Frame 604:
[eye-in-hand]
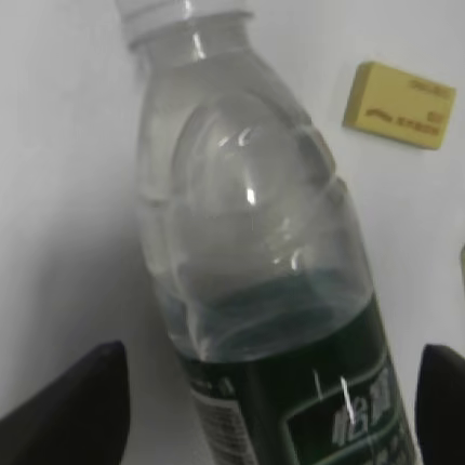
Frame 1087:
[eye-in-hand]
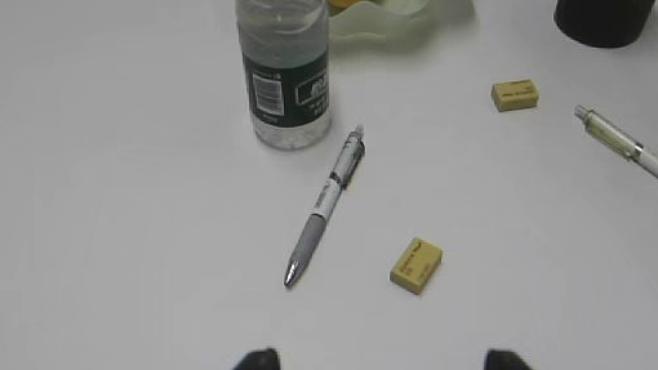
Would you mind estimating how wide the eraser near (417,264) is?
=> About 2.3 cm.
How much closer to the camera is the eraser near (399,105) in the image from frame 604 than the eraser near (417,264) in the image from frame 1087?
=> 23.8 cm.
